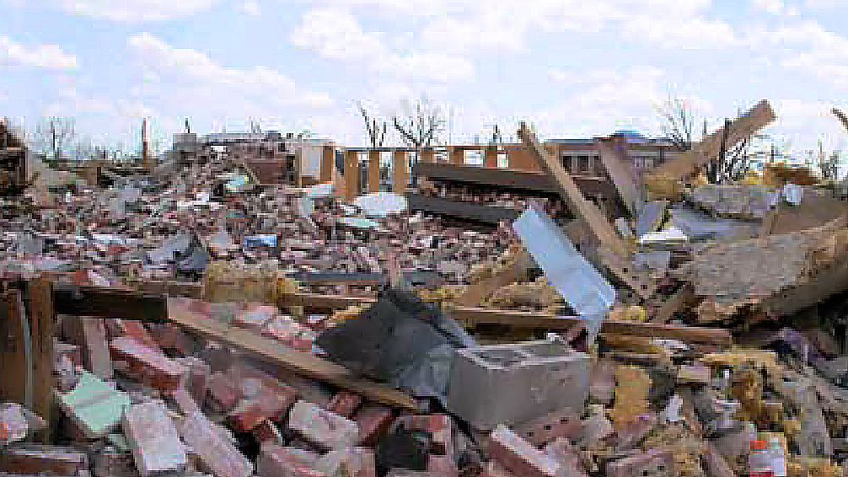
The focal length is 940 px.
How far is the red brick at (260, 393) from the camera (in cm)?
465.2
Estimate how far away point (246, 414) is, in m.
4.449
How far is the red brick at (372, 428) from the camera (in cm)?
471.5
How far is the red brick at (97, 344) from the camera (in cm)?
431.6
